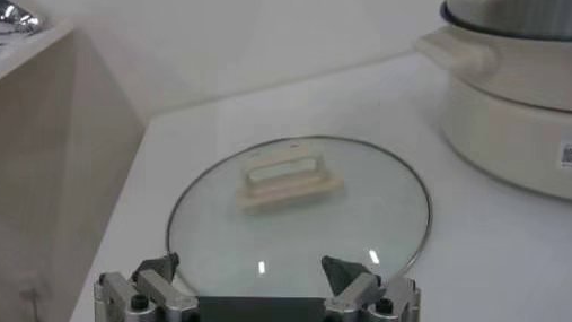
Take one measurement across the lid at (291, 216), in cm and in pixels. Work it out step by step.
Actual size ≈ 28.0 cm
Endpoints: (170, 216), (431, 216)
Apparent size = 431 - 170 = 261 px
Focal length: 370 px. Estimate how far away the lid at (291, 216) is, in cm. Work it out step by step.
Depth = focal length × actual size / apparent size = 370 × 28.0 / 261 = 39.7 cm
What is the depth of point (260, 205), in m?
0.387
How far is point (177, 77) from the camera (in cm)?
69.4
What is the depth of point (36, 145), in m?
0.769
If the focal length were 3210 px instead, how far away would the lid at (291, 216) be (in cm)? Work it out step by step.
Depth = focal length × actual size / apparent size = 3210 × 28.0 / 261 = 344.4 cm
